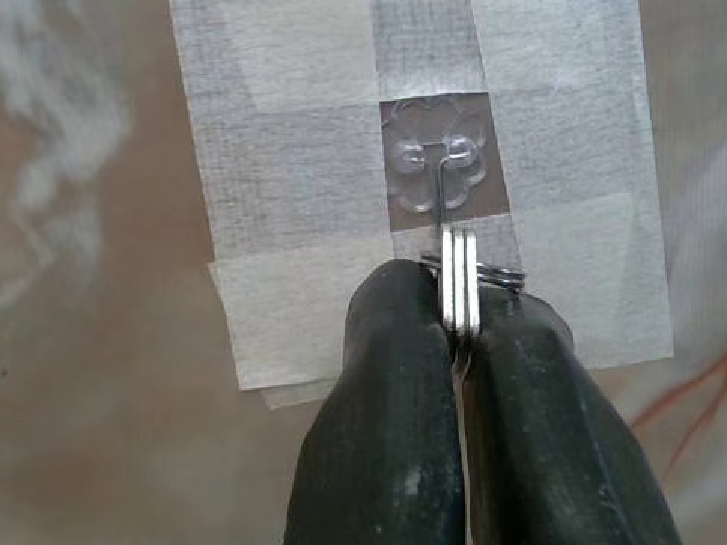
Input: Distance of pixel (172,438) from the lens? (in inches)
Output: Around 5.2 in
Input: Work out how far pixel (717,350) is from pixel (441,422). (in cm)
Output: Around 11.5 cm
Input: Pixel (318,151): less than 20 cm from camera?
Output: Yep
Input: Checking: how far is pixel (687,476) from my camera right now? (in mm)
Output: Around 158 mm
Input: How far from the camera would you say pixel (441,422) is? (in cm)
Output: Around 6.4 cm
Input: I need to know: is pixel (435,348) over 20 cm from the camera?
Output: Nope
